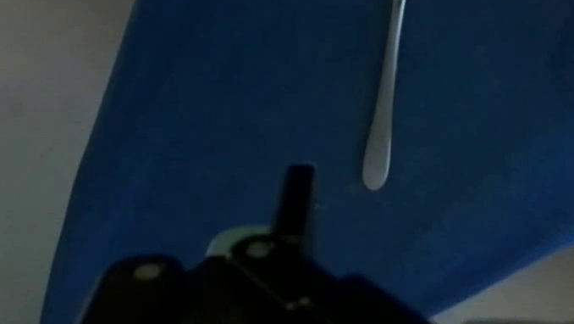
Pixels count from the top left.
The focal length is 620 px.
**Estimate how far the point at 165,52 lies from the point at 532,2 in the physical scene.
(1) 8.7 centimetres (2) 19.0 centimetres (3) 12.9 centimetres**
(2)

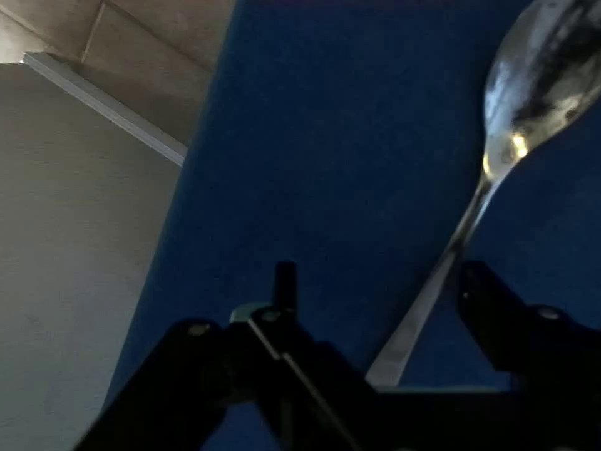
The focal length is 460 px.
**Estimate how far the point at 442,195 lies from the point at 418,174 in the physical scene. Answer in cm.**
1.2 centimetres

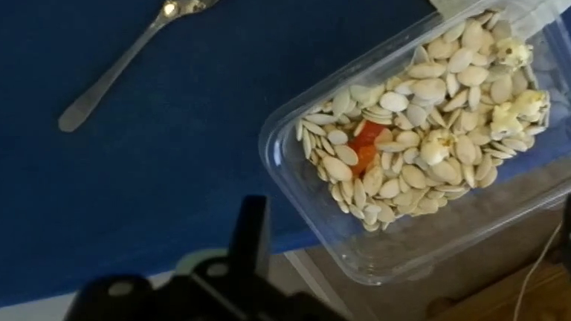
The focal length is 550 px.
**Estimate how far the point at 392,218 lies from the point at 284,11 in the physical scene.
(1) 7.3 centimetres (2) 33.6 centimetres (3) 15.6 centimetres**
(3)

